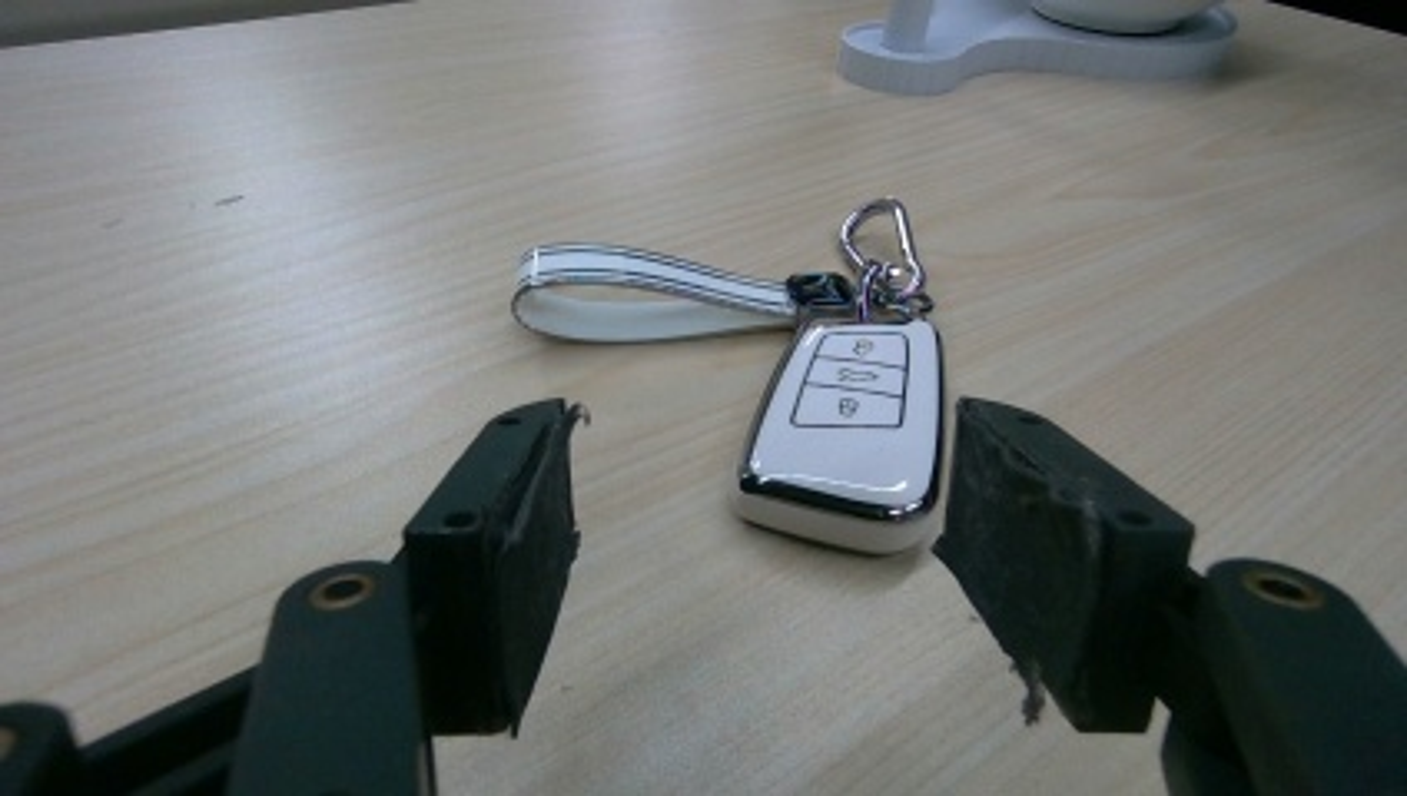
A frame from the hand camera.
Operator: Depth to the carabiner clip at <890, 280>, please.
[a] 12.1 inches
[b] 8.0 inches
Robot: b
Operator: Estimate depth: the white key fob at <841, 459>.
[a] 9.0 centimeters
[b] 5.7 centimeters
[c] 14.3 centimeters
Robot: c
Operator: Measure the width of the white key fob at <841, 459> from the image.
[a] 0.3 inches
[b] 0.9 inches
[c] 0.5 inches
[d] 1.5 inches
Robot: d
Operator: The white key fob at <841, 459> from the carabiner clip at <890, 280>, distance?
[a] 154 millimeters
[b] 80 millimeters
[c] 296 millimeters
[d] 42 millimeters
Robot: b
